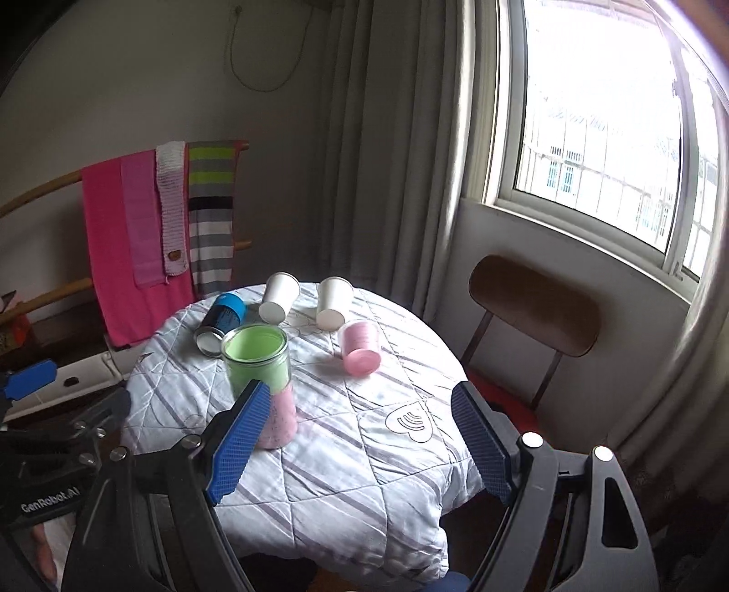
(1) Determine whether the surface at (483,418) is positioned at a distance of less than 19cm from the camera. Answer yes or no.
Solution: yes
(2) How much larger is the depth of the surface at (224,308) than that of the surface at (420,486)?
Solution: 16.7cm
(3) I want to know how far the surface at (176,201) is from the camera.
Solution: 87.0cm
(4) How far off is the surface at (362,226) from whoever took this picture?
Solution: 119.0cm
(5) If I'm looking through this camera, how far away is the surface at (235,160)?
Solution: 96.5cm
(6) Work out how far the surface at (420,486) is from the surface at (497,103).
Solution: 104.7cm
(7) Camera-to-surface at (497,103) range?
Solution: 65.3cm
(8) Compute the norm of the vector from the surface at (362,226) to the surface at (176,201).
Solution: 80.2cm
